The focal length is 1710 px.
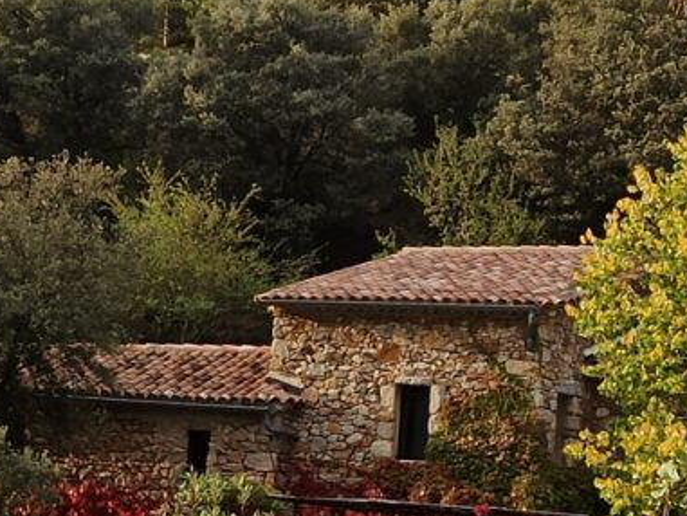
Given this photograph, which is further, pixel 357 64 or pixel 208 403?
pixel 357 64

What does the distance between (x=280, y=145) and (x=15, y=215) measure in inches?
536

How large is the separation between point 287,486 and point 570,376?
419cm

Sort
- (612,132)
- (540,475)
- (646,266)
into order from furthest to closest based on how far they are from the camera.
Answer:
(612,132) → (540,475) → (646,266)

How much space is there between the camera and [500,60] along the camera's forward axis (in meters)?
38.9

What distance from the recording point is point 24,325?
22319 millimetres

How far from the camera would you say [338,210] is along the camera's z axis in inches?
1418

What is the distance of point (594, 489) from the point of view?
73.8ft

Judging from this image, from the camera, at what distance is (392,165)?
36.0 m

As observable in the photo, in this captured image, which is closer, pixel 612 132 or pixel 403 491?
pixel 403 491

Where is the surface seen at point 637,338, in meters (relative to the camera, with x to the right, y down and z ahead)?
(2.76, 0.76, 16.59)

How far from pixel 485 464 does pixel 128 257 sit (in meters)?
7.08

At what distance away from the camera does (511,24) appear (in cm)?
3965

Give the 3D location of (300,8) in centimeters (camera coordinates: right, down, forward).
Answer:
(-95, -540, 3731)

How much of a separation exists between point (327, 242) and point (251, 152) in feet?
8.47

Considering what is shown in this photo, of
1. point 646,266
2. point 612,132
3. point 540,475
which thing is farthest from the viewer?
point 612,132

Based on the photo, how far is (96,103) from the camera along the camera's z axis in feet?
121

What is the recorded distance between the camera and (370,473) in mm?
23842

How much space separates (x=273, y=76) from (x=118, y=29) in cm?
378

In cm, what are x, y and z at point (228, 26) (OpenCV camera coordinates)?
(-248, -498, 3691)

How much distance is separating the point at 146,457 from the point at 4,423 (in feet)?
7.85

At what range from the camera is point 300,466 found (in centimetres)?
2430

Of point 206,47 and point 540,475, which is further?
point 206,47
